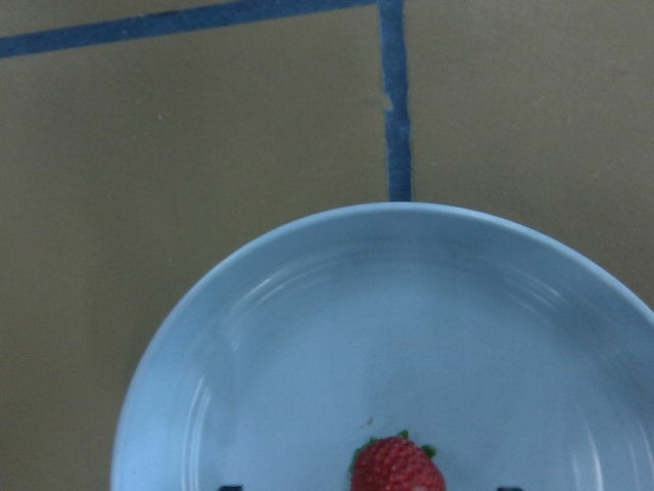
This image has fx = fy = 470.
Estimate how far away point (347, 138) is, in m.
0.183
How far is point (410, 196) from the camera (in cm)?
17.8
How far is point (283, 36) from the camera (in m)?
0.189
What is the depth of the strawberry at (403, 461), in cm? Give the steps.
Actual span ≈ 2.8 cm
Edge pixels: (353, 461), (431, 461)
Apparent span = 431 − 353 = 78 px
Distance = focal length × actual span / apparent span = 470 × 2.8 / 78 = 16.9 cm
